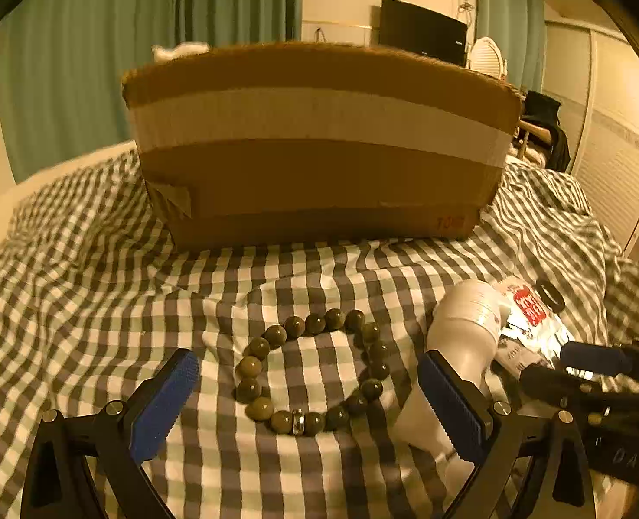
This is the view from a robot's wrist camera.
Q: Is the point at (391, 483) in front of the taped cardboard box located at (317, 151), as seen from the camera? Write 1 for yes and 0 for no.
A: 1
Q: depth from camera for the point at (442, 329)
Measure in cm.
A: 12.4 centimeters or so.
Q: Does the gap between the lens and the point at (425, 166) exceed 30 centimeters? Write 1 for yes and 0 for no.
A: 0
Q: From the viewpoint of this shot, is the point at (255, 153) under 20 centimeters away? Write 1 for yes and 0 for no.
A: 1
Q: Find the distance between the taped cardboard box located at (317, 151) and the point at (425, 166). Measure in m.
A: Straight line: 0.072 meters.
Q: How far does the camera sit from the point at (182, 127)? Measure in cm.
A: Depth: 12.0 centimeters.
